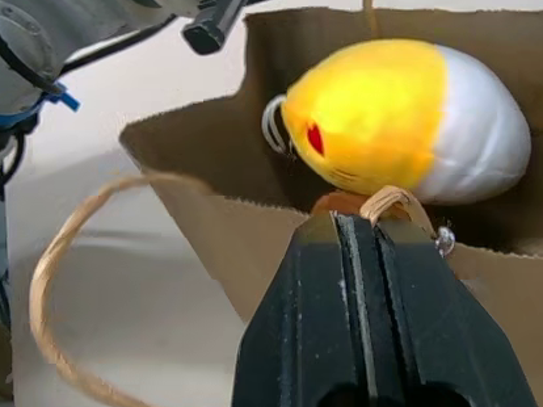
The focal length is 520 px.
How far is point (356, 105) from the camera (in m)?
0.19
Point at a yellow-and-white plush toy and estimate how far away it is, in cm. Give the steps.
Pixel: (415, 116)
Endpoints: (280, 104), (529, 134)
Size in the image = √((529 - 280)² + (134 - 104)²) = 251 px
Real size ≈ 9.9 cm
Distance = focal length · real size / size in the image = 520 · 9.9 / 251 = 20.5 cm
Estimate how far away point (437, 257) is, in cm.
7.5
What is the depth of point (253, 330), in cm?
6.6
